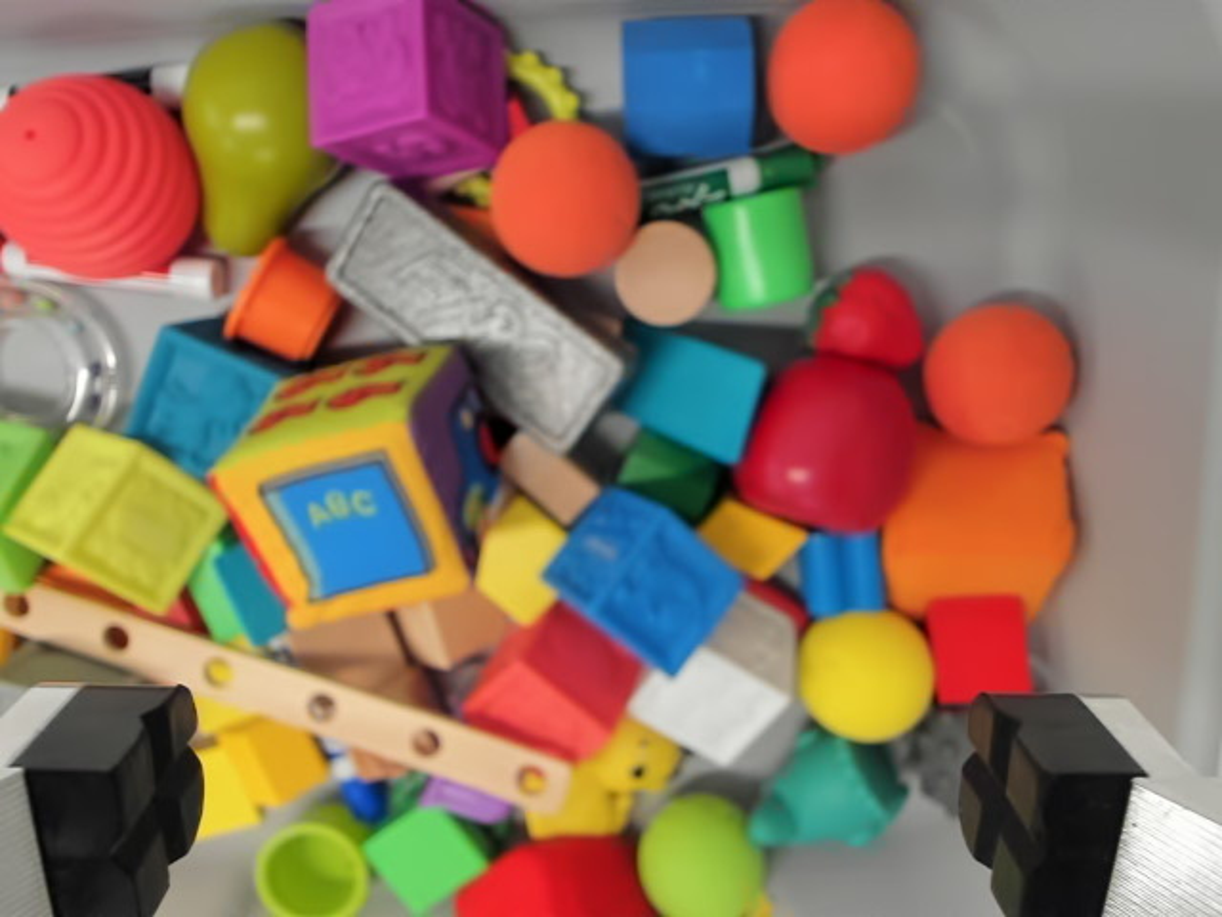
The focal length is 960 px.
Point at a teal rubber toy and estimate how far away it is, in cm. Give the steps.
Pixel: (831, 793)
Opposite edges: (769, 788), (904, 785)
Apparent size = √((904 - 769)² + (788 - 785)²) = 135 px
True size ≈ 6.7 cm
Depth = focal length × true size / apparent size = 960 × 6.7 / 135 = 47.6 cm
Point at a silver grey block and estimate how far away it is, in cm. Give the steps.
Pixel: (478, 316)
Opposite edges: (344, 227), (602, 408)
Apparent size = √((602 - 344)² + (408 - 227)²) = 315 px
True size ≈ 13.0 cm
Depth = focal length × true size / apparent size = 960 × 13.0 / 315 = 39.6 cm
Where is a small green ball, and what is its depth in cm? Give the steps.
Pixel: (701, 854)
Opposite edges: (638, 854), (762, 854)
Apparent size = 762 - 638 = 124 px
True size ≈ 6.1 cm
Depth = focal length × true size / apparent size = 960 × 6.1 / 124 = 47.2 cm
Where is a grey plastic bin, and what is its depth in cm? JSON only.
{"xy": [1127, 230], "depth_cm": 39.2}
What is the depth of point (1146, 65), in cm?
36.9
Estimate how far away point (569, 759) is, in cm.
44.2
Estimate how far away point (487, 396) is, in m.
0.407
